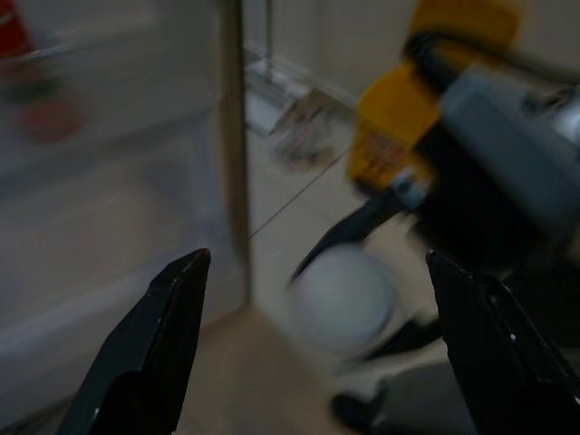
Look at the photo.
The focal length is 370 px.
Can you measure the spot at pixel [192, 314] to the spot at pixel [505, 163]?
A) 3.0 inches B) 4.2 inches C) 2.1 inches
B
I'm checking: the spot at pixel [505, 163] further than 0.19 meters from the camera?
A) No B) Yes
A
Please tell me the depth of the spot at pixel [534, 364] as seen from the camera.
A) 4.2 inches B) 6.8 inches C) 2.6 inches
C
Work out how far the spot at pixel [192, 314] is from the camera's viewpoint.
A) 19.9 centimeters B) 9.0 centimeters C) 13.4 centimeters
B
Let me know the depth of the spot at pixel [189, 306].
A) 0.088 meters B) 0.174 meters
A
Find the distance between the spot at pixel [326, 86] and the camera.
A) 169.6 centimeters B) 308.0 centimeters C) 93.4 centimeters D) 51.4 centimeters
C
